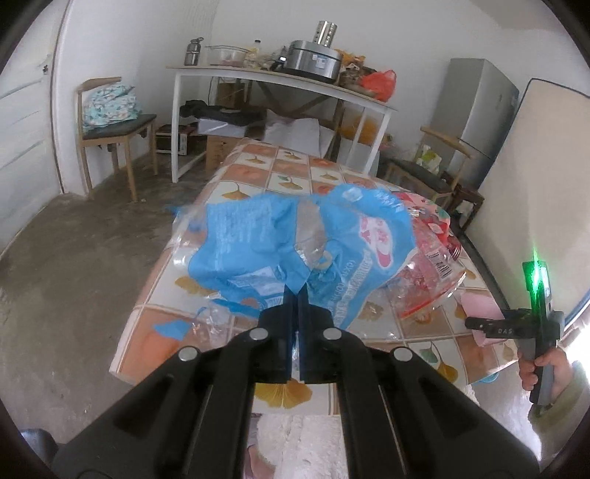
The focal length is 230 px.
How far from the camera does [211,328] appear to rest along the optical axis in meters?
0.195

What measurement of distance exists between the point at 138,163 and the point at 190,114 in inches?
26.44

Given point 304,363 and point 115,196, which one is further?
point 115,196

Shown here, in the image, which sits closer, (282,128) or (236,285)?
(236,285)

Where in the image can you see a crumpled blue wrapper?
(295, 240)

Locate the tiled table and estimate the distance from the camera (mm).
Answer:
(288, 162), 609 mm

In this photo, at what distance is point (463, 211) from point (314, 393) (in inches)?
70.77

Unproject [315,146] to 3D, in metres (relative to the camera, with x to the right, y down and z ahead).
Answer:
(0.139, -0.643, 1.570)

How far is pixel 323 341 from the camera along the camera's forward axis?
0.243 ft

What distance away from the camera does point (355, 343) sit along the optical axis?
2.77 inches

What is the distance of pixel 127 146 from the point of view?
0.829 m

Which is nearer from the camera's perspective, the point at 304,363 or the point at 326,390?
the point at 304,363

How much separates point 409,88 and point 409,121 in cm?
38.2

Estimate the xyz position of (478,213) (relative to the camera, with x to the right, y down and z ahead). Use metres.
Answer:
(1.656, -0.187, 1.557)

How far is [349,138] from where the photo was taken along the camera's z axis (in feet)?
6.163

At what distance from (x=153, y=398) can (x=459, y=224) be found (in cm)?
233.8

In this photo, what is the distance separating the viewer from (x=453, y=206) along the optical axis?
4.524 ft

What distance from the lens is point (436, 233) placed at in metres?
0.318

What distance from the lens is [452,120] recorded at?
1.590 m
